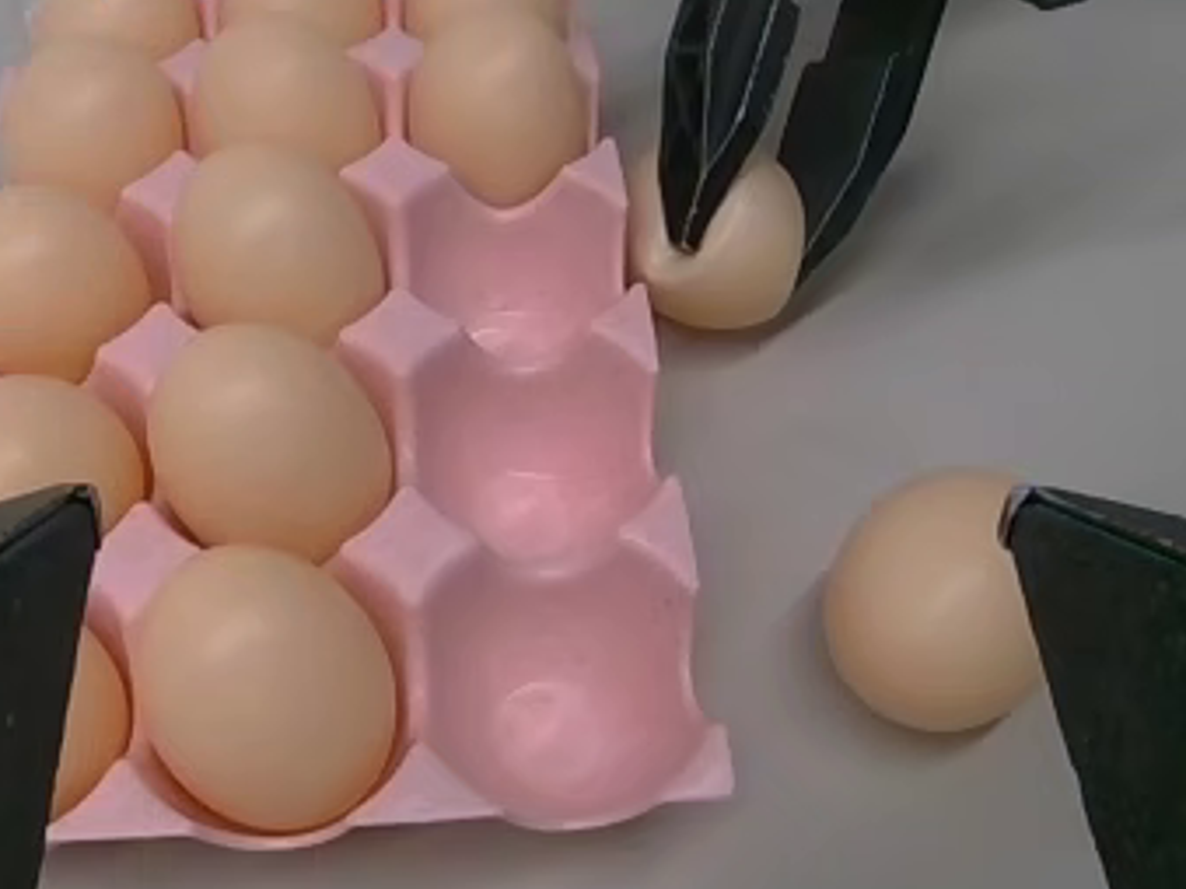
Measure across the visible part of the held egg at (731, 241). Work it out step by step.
True size ≈ 3.3 cm
Edges: (631, 241), (802, 241)
Apparent size = 802 - 631 = 171 px
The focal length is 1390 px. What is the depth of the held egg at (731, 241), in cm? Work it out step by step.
Depth = focal length · true size / apparent size = 1390 · 3.3 / 171 = 26.8 cm
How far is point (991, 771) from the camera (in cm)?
22.1
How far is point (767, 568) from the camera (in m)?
0.252
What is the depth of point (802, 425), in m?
0.273
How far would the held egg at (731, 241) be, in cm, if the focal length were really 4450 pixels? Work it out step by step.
Depth = focal length · true size / apparent size = 4450 · 3.3 / 171 = 85.9 cm
